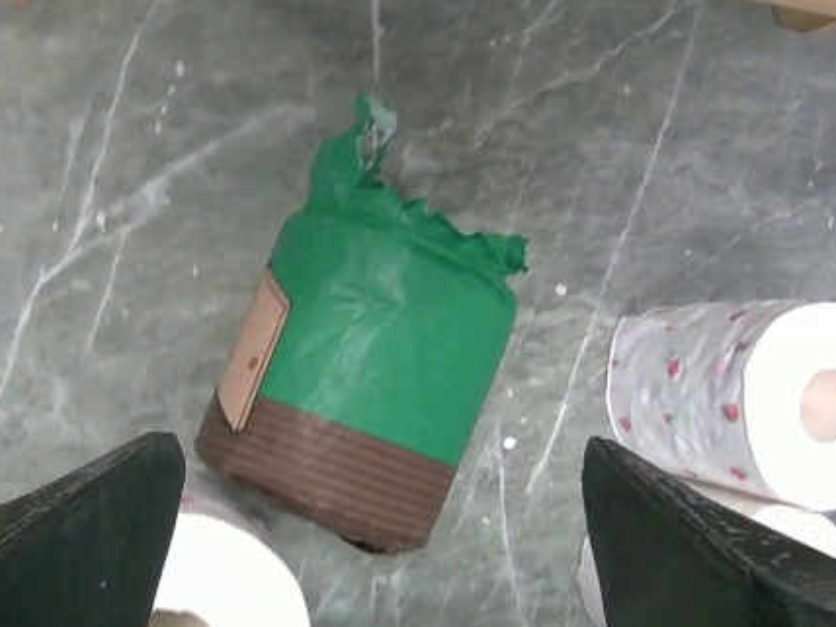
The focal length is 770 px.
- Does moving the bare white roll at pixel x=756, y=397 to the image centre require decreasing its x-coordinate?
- yes
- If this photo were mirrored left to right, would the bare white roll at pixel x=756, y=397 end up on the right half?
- no
